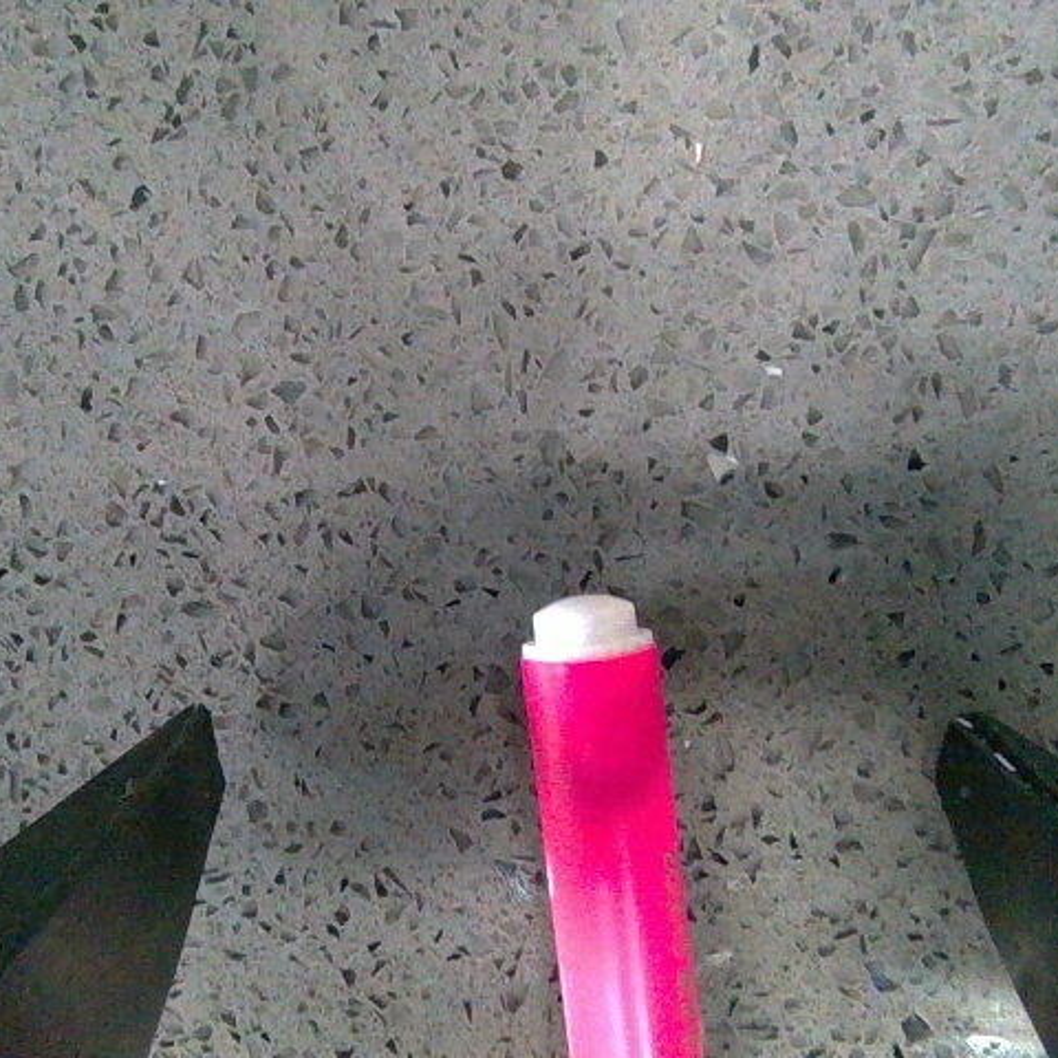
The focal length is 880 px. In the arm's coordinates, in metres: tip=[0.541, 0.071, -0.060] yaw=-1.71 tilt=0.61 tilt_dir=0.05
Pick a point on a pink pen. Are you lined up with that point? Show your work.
Pink pen: at (611, 860)
Spot straight below the gripper: (559, 736)
Gap right in the picture: about 0.006 m
Gap up in the picture: about -0.012 m
Picture right, in the arm's axes = (cos(yaw), sin(yaw)) = (cos(-1.71), sin(-1.71)) = (-0.139, -0.990)
Picture up, in the arm's axes = (-sin(yaw), cos(yaw)) = (0.990, -0.139)
Move = gap right * picture right + gap up * picture up = 0.006 * (-0.139, -0.990) + (-0.012) * (0.990, -0.139) = (-0.013, -0.004) m
Target = tip + move = (0.541, 0.071) + (-0.013, -0.004) = (0.528, 0.067) m
Length of the move = sqrt((-0.013)^2 + (-0.004)^2) = 0.014 m
Lined up (within 0.02 m)? 0.014 < 0.02, so yes
